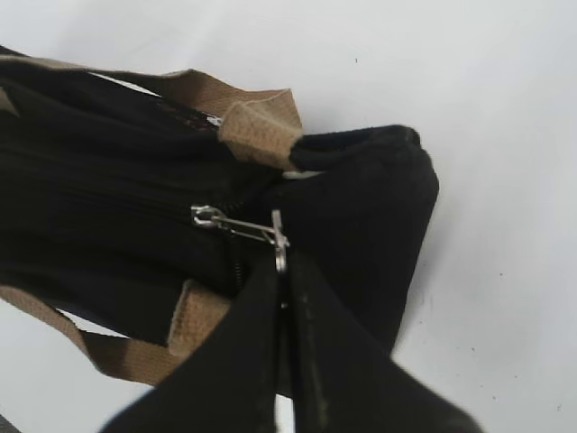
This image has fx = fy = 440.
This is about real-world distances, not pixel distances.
The distance from pixel (477, 58) to pixel (334, 39) is 4 inches.
By my estimate, pixel (76, 53) is 16 inches from the camera.
Measured from the camera, pixel (297, 49) is 13 inches away.
Going straight from pixel (76, 53) to pixel (341, 87) covers 10 inches.
The straight-line distance between pixel (546, 389) and pixel (297, 49) is 11 inches.
